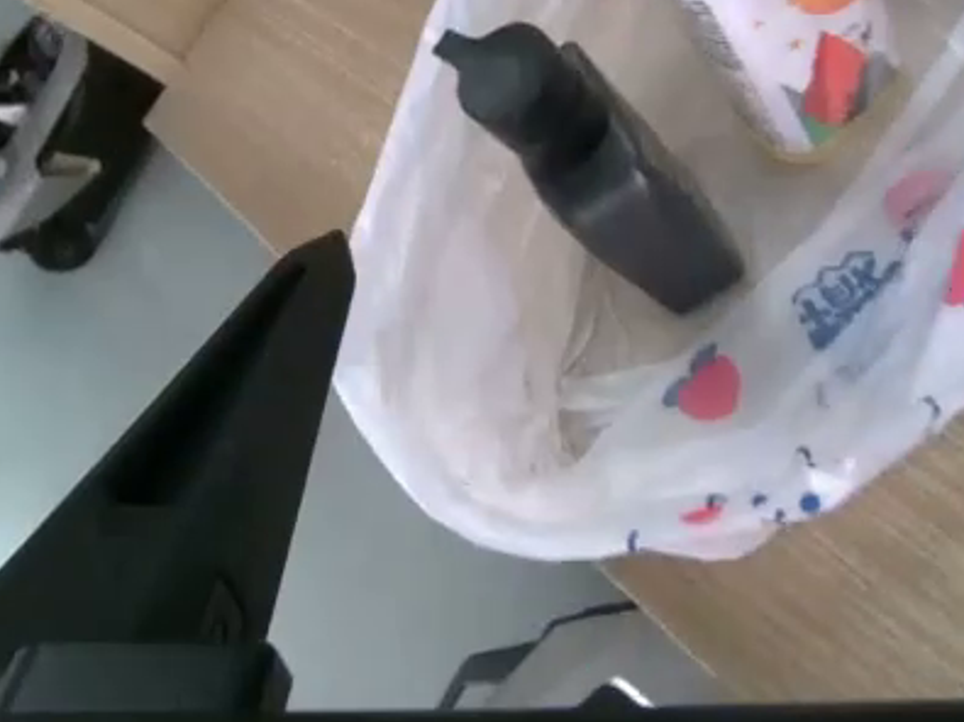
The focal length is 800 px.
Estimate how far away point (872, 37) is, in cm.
27.0
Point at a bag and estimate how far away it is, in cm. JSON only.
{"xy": [591, 428], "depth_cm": 30.6}
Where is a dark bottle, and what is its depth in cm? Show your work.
Position in the image: (618, 191)
Edge pixels: (543, 198), (637, 116)
Size in pixels = √((637 − 543)² + (198 − 116)²) = 125 px
Real size ≈ 3.9 cm
Distance = focal length × real size / size in pixels = 800 × 3.9 / 125 = 25.0 cm
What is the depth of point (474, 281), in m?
0.31
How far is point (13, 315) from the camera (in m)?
1.88
